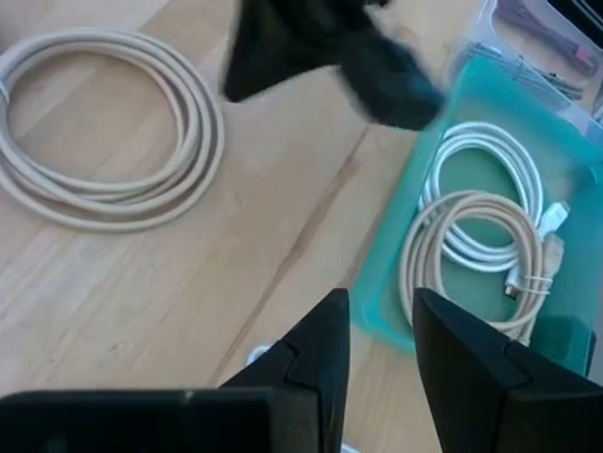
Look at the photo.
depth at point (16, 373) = 24.8 centimeters
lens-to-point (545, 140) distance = 38.8 centimeters
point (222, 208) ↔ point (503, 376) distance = 26.6 centimeters
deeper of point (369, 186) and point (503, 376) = point (369, 186)
